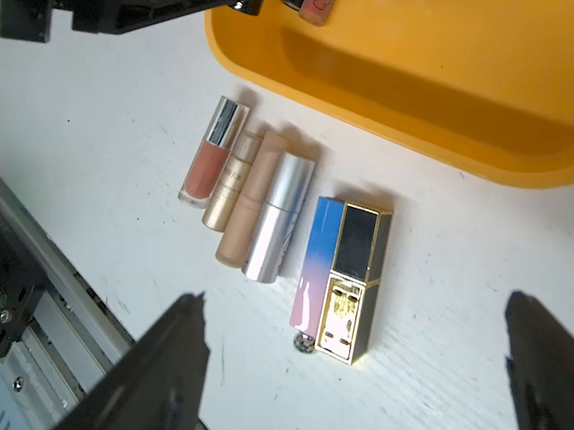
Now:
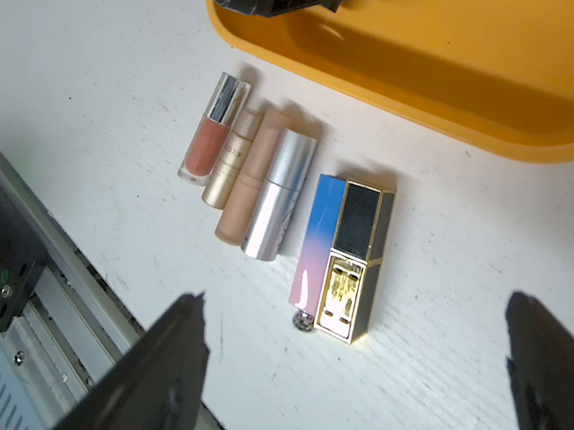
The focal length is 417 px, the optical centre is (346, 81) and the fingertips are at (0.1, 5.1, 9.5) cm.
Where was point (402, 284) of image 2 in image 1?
[401, 304]
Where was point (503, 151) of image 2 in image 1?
[495, 177]
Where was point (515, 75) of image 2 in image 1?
[507, 98]
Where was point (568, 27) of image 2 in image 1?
[556, 52]
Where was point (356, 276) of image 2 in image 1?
[355, 298]
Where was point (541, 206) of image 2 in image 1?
[534, 227]
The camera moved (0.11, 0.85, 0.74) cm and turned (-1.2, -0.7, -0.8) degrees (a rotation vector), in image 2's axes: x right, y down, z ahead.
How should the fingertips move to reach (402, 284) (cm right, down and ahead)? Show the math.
Same point in image 1: (401, 304)
Lens distortion: small, but non-square pixels can throw off triangulation
Depth by eye ≈ 22.8 cm
Right of the camera ≈ 3.1 cm
Down from the camera ≈ 10.4 cm
From the fingertips = (right, down, depth) − fingertips = (3.1, 10.4, 22.8) − (0.1, 5.1, 9.5) = (3.0, 5.3, 13.3) cm
If I closed now, would that point be between the fingertips? no
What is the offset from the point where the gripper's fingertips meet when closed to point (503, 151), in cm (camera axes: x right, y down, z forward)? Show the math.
Same point in image 1: (495, 177)
Lens distortion: small, but non-square pixels can throw off triangulation
Depth by eye ≈ 16.2 cm
Right of the camera = (x − centre x) × depth / focal length = (503 − 346) × 16.2 / 417 = 6.1 cm
Down from the camera = (y − centre y) × depth / focal length = (151 − 81) × 16.2 / 417 = 2.7 cm
From the fingertips = (right, down, depth) − fingertips = (6.1, 2.7, 16.2) − (0.1, 5.1, 9.5) = (6.0, -2.4, 6.7) cm
If I closed now, would that point be between the fingertips? no
